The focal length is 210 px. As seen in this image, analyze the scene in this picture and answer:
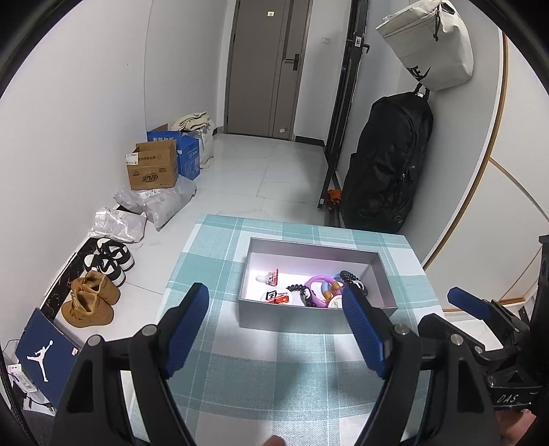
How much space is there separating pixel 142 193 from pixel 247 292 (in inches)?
38.66

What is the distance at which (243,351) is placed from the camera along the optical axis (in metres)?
0.211

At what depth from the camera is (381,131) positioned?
45.6cm

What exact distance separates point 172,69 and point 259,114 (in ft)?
4.303

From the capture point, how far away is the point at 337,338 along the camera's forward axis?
234 mm

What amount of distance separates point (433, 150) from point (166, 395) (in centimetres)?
64.1

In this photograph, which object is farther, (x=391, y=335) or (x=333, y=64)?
(x=333, y=64)

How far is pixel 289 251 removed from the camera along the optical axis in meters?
0.282

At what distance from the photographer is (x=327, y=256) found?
11.18 inches

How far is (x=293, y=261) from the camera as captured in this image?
0.293 meters

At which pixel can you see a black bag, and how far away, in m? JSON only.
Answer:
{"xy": [388, 161], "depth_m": 0.445}

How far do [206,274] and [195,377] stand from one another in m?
0.148

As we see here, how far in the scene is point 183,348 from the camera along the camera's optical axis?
0.073m

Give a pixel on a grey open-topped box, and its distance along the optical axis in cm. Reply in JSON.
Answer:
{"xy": [311, 317], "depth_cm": 21.2}

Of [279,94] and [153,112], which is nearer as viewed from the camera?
[153,112]

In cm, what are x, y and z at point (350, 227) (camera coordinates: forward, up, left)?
(63.9, 1.8, -24.1)

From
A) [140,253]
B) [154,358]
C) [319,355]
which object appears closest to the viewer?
[154,358]

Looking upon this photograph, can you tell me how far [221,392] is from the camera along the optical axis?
168mm

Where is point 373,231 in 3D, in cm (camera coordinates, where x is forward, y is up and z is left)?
(55.7, 0.8, -28.5)
